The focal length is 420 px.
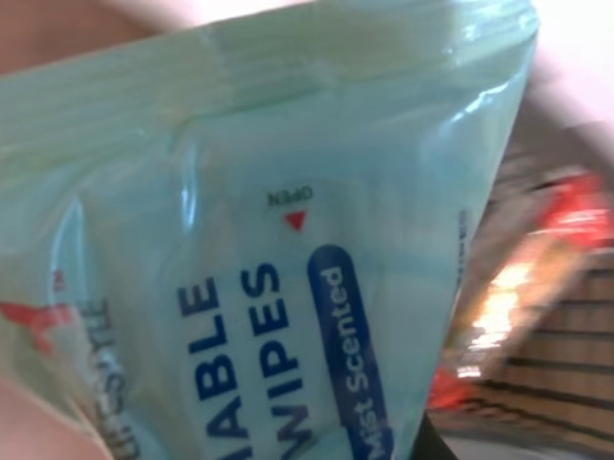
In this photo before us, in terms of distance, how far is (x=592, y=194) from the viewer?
456 mm

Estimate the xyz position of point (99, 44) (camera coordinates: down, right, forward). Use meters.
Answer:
(-0.196, -0.219, 0.420)

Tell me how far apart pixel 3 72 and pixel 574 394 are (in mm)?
658

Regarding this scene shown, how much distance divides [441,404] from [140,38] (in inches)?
21.10

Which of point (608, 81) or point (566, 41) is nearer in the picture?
point (566, 41)

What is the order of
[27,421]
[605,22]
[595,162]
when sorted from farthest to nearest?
[595,162]
[605,22]
[27,421]

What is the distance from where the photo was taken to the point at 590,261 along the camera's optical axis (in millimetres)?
499

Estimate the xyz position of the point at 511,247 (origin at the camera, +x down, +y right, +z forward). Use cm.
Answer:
(1.9, 22.1, 46.8)

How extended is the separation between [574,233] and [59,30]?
566mm

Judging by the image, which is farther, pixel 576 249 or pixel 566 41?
pixel 576 249

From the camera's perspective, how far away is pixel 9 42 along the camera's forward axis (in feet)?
1.21

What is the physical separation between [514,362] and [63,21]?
0.63m

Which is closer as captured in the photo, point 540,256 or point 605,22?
point 605,22

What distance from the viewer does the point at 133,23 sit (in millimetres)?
445

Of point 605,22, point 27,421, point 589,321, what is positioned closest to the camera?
point 27,421

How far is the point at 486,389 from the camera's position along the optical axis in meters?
0.52

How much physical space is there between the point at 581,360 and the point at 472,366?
11.6 centimetres

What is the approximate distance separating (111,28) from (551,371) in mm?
617

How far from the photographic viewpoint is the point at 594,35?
409mm

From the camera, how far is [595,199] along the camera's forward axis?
1.498 feet

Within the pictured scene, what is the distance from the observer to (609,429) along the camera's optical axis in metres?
0.42

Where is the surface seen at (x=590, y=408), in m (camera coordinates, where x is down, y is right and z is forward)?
(0.184, 0.291, 0.446)

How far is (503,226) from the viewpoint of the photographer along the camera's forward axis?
0.49 meters
